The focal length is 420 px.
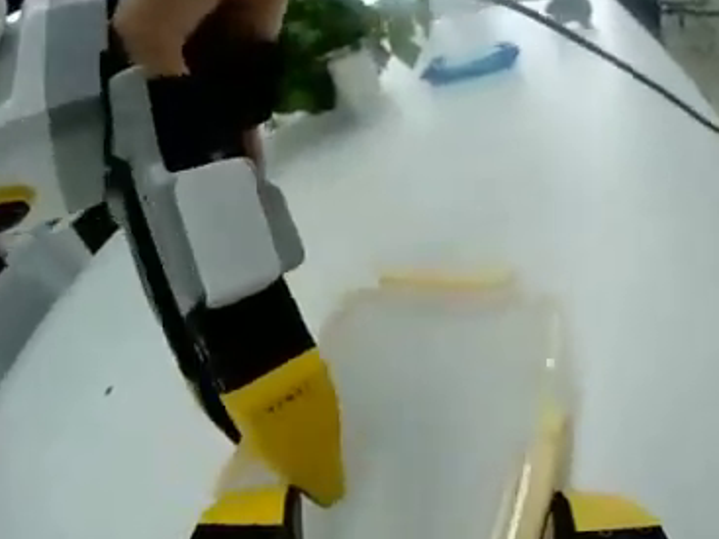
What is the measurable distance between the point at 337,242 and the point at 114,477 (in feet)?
0.96

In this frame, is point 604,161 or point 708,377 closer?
point 708,377

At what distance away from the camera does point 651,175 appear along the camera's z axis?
0.881ft

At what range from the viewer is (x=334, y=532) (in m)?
0.18

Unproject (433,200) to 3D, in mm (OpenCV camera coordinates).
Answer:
(66, -62, 366)

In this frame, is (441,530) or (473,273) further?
(473,273)

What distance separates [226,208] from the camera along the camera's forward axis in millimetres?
90

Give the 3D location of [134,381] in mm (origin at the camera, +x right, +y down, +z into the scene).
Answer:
(-231, 106, 365)

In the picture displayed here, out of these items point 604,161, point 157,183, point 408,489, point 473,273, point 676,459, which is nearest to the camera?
point 157,183

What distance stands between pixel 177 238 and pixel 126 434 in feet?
1.04

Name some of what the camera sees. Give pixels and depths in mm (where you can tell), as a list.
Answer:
- potted plant (345, 20): 561 mm
- container (424, 492): 174 mm
- long white worktop (686, 277): 188 mm
- cable (629, 71)

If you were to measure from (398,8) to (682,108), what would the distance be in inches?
19.11

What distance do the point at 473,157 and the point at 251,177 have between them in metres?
0.35

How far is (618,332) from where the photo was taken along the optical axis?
0.19m

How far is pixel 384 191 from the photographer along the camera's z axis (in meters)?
0.42

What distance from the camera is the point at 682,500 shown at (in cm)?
11.1

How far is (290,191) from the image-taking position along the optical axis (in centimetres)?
54.0

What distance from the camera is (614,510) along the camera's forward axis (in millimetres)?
71
